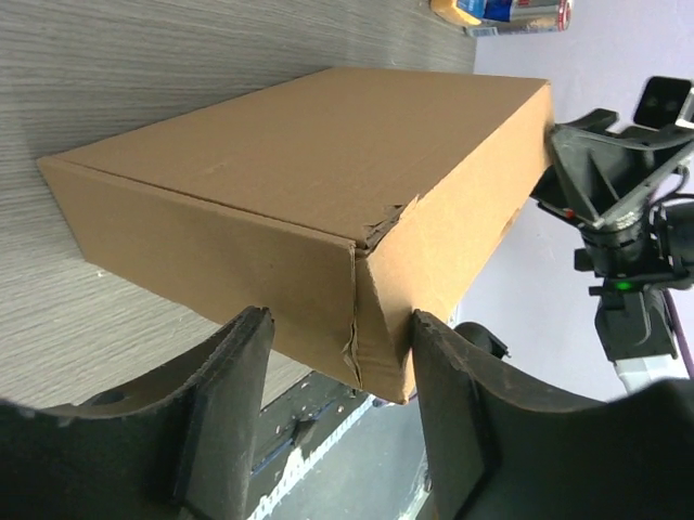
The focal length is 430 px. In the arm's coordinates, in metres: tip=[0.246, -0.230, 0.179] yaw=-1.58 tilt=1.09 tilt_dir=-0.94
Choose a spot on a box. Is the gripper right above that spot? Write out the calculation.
Box: pixel (343, 199)
Spot straight below the gripper: (338, 314)
Error right in the picture ≈ 0.005 m
Error up in the picture ≈ 0.040 m
Picture right, in the arm's axes = (cos(yaw), sin(yaw)) = (cos(-1.58), sin(-1.58)) = (-0.009, -1.000)
Picture up, in the arm's axes = (-sin(yaw), cos(yaw)) = (1.000, -0.009)
Move = error right × picture right + error up × picture up = 0.005 × (-0.009, -1.000) + 0.040 × (1.000, -0.009) = (0.040, -0.005) m
Goal = tip + move = (0.246, -0.230) + (0.040, -0.005) = (0.286, -0.235) m
Length of the move = √(0.040² + (-0.005)²) = 0.040 m
Lined up (within 0.02 m)? 0.040 ≥ 0.02, so no
